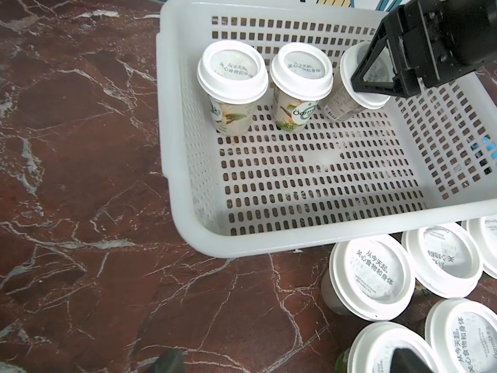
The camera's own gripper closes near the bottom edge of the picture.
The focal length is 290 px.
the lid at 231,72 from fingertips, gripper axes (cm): 5.8 to the left, 6.0 up, 26.9 forward
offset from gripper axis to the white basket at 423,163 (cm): 18.6 to the right, 5.2 down
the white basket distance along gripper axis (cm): 30.8
